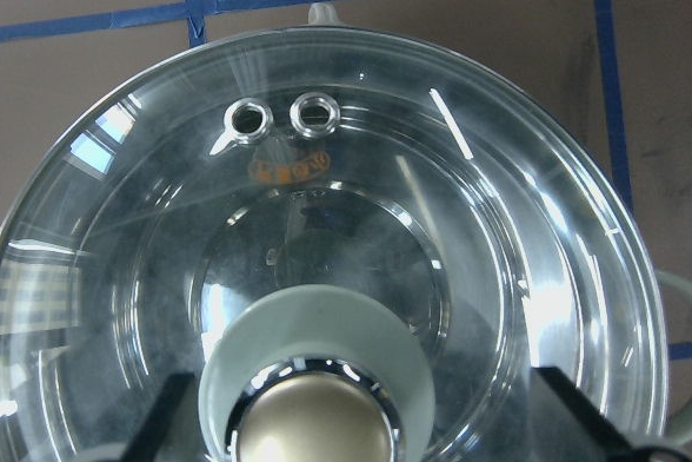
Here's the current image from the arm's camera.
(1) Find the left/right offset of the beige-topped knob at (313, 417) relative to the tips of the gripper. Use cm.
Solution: left by 1.3 cm
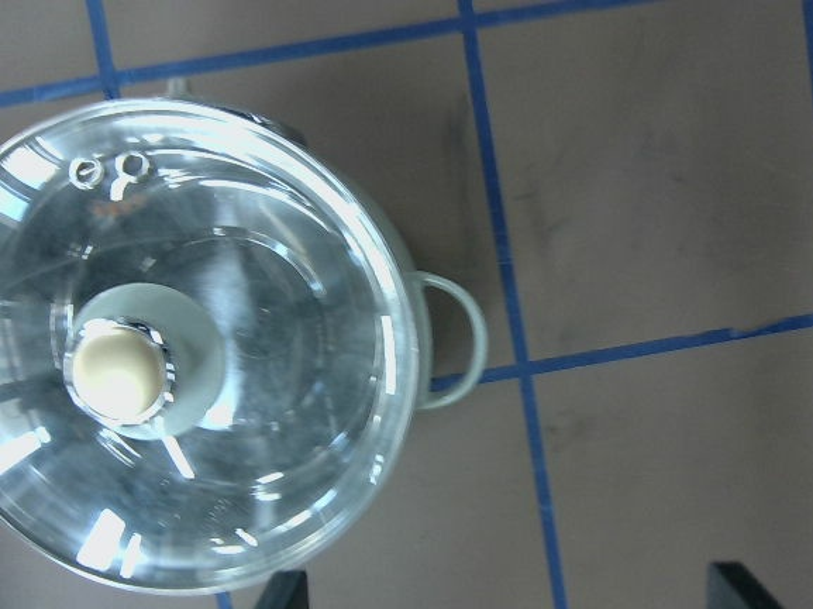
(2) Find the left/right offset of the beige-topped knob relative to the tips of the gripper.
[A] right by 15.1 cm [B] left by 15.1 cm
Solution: [B] left by 15.1 cm
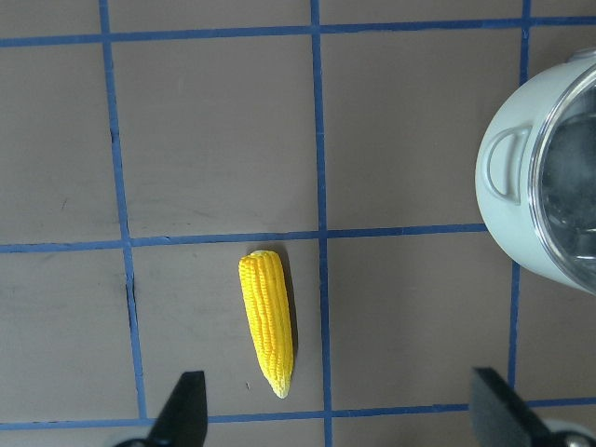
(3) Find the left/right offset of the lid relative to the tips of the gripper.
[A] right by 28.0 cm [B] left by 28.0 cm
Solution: [A] right by 28.0 cm
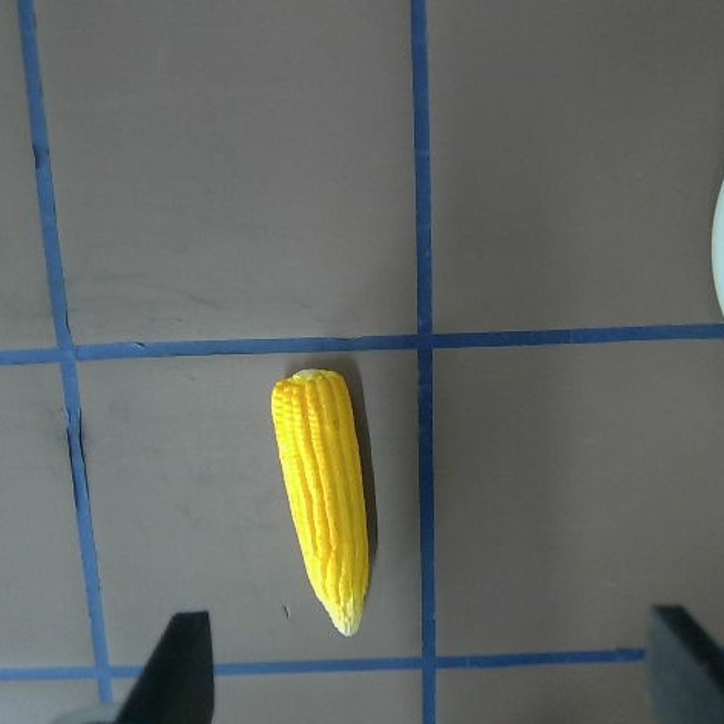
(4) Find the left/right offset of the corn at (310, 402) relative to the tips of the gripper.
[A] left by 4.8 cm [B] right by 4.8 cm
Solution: [A] left by 4.8 cm
